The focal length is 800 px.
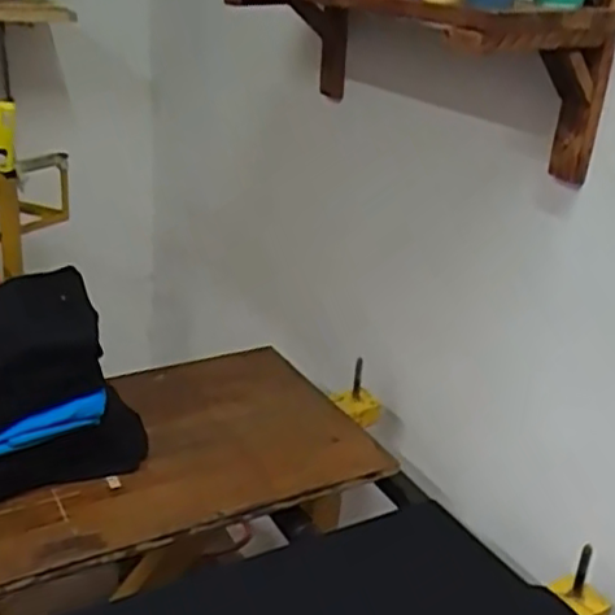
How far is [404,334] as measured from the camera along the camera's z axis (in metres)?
1.581

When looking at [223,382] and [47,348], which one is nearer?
[47,348]

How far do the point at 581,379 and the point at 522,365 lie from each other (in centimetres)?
10.5

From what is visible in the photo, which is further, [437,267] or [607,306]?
[437,267]

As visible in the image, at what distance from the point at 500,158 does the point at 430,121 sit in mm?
145

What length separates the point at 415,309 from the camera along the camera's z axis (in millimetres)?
1549

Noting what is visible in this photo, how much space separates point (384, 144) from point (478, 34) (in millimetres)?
486

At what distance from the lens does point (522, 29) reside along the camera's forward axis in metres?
0.867

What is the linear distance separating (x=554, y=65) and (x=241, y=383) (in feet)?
2.333

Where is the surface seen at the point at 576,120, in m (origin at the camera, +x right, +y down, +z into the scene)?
(0.337, -0.235, 1.009)

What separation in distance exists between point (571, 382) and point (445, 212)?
0.373m

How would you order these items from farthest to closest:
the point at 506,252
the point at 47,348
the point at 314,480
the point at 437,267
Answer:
the point at 437,267, the point at 506,252, the point at 314,480, the point at 47,348

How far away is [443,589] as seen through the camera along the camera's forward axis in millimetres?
1032

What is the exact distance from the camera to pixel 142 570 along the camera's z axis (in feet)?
4.267

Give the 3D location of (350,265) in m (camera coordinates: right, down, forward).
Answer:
(0.085, -0.082, 1.569)

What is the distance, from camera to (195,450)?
46.68 inches

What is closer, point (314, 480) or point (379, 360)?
point (314, 480)

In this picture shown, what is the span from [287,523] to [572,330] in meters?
0.512

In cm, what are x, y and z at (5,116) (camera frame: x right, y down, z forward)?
(-61.9, -39.2, 163.1)

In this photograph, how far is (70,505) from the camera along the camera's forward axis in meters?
1.018

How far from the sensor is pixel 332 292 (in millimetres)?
1670

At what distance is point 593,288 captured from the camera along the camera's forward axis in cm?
116.8

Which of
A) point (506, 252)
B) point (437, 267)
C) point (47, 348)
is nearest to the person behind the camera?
point (47, 348)
